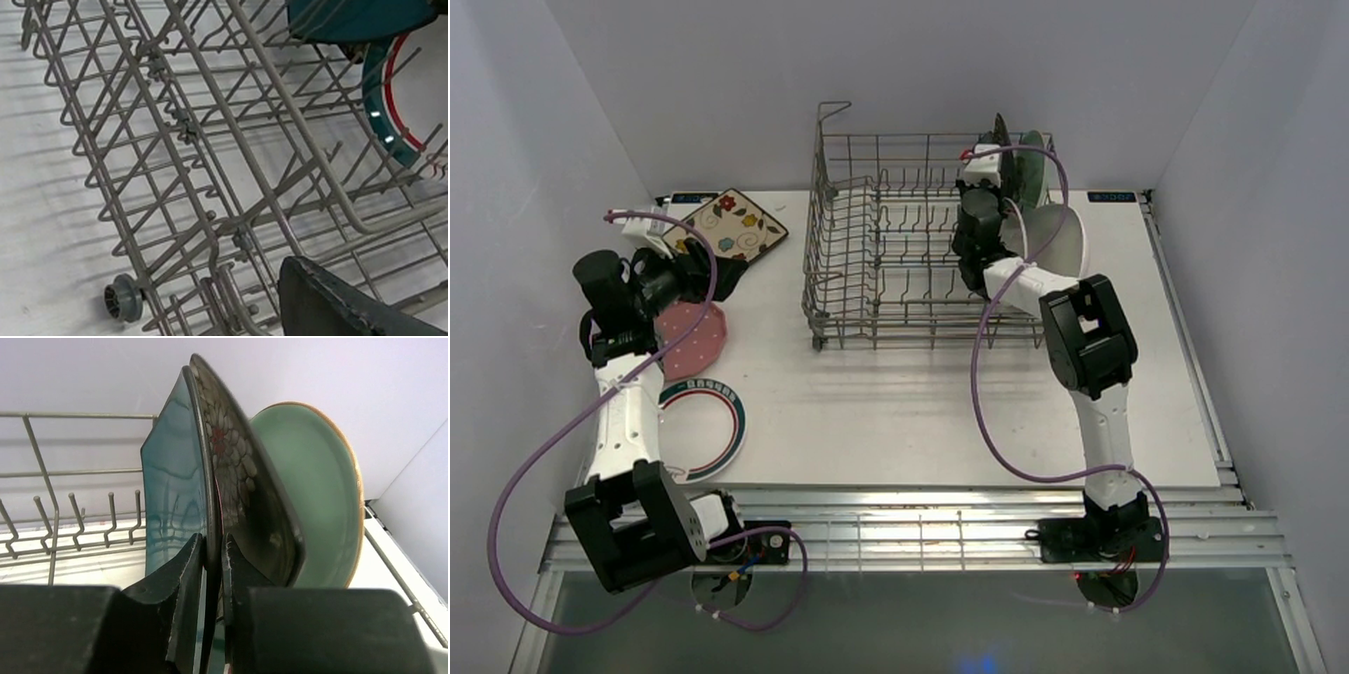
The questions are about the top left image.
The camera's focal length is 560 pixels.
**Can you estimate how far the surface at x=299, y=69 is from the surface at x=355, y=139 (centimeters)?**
roughly 10.0 cm

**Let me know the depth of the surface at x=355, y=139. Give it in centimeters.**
I'd estimate 64.8 cm.

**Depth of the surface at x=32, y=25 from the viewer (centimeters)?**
Roughly 48.3 cm.

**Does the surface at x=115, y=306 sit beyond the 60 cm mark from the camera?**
No.

